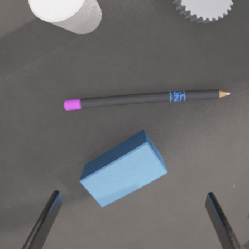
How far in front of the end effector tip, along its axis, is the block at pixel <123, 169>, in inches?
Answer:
1.6 in in the pointing direction.
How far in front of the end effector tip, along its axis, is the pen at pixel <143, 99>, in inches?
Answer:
2.4 in in the pointing direction.
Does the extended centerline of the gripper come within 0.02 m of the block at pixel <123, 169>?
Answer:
Yes.
